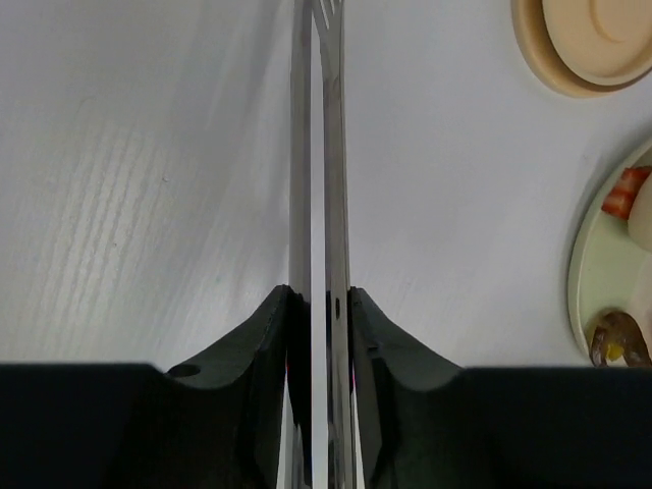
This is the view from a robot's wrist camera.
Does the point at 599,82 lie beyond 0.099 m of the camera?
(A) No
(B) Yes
B
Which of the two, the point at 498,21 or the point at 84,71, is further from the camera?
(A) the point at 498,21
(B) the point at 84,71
A
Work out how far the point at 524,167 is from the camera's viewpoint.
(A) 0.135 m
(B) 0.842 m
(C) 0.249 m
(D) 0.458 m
C
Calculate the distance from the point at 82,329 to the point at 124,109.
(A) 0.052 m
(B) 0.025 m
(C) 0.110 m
C
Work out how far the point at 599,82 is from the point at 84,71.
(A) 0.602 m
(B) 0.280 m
B
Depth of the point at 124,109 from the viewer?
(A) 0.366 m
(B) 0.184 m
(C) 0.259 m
B
